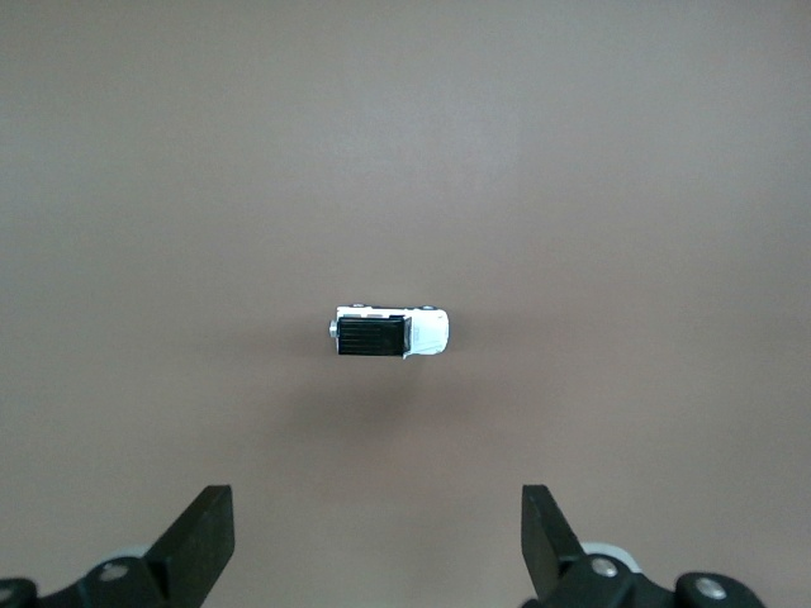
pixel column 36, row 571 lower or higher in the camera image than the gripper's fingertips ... lower
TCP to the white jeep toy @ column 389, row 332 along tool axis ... 0.365 m
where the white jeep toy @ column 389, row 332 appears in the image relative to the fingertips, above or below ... above
